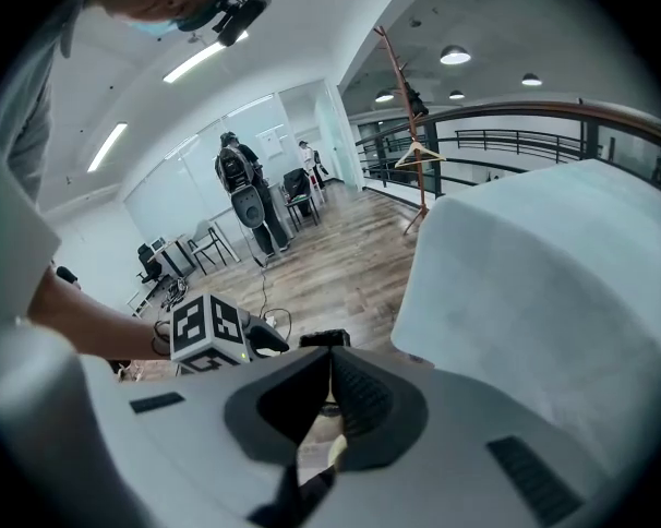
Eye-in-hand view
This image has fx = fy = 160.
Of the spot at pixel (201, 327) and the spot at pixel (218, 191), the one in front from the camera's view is the spot at pixel (201, 327).
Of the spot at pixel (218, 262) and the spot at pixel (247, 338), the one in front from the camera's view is the spot at pixel (247, 338).
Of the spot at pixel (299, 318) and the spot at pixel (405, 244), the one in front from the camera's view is the spot at pixel (299, 318).
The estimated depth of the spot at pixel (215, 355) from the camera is 13.8 centimetres.
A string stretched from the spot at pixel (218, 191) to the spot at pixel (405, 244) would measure 322.7 centimetres.
